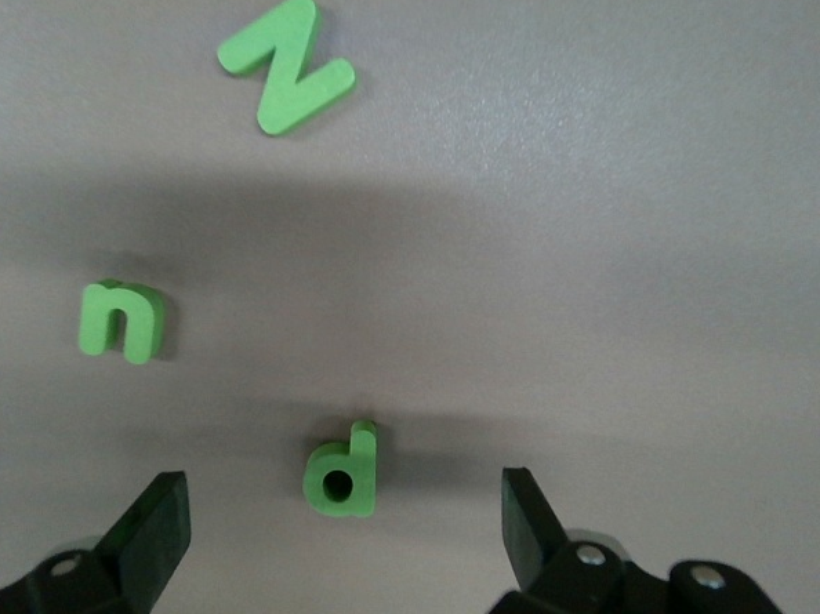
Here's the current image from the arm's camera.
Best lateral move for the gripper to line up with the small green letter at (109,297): left.
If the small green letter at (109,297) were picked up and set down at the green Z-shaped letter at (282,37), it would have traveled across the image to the right.
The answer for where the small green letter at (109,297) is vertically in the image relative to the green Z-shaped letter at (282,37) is down.
